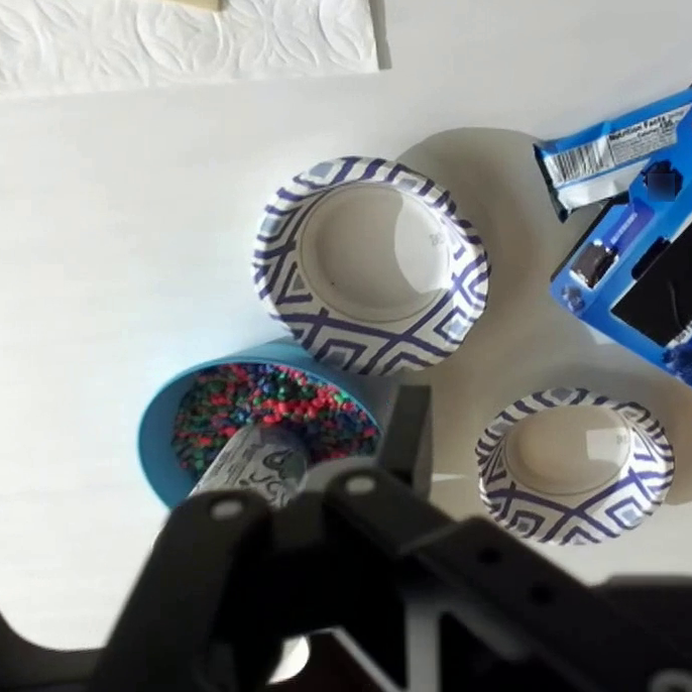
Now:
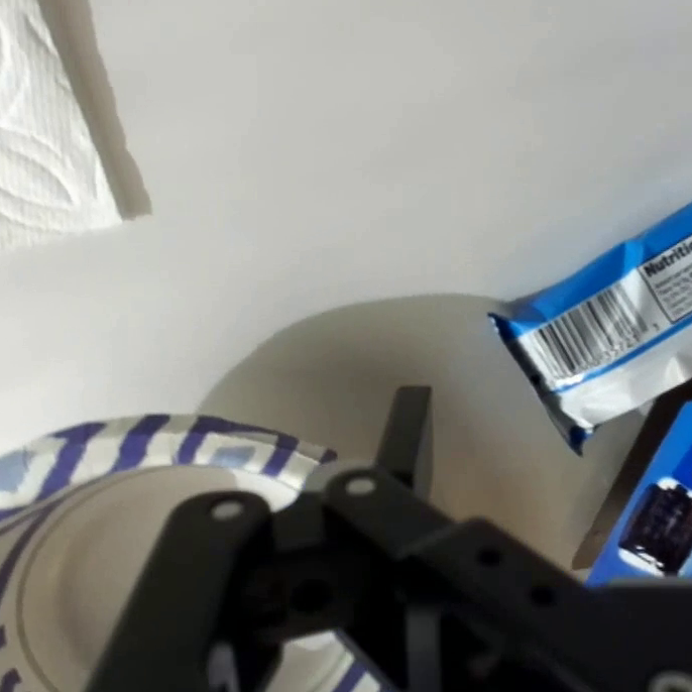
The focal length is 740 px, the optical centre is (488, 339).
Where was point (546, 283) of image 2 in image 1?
[562, 135]
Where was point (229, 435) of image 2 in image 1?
[408, 173]
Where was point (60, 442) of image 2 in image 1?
[342, 162]
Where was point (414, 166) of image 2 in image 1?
[510, 66]
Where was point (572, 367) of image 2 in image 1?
[564, 177]
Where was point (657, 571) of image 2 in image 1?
[585, 283]
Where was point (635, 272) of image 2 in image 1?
[604, 137]
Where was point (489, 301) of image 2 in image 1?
[534, 138]
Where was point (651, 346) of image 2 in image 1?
[602, 174]
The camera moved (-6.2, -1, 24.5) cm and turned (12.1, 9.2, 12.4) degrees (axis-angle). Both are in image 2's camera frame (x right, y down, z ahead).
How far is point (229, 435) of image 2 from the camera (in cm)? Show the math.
In image 1: (408, 173)
Lens distortion: small
Corrected for the turn = (408, 173) rotated by (-12.1, -9.2, -12.4) degrees = (271, 362)
Disparity in y = 362 − 435 = -73 px
Pixels from centre = 362 − 339 = 23 px
Depth = (focal length × move down − pixels from centre × move ahead) ÷ disparity = (740 × (-1) − 23 × 24.5) ÷ (-73) = (-740 − 563.5) ÷ (-73) = -1303.5 ÷ (-73) = 17.9 cm
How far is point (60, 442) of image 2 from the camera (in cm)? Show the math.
In image 1: (342, 162)
Lens distortion: small
Corrected for the turn = (342, 162) rotated by (-12.1, -9.2, -12.4) degrees = (200, 365)
Disparity in x = 200 − 60 = 140 px
Pixels from centre = 200 − 488 = -288 px
Depth = (focal length × move right − pixels from centre × move ahead) ÷ disparity = (740 × (-6.2) − (-288) × 24.5) ÷ 140 = (-4588 − (-7056)) ÷ 140 = 2468 ÷ 140 = 17.6 cm
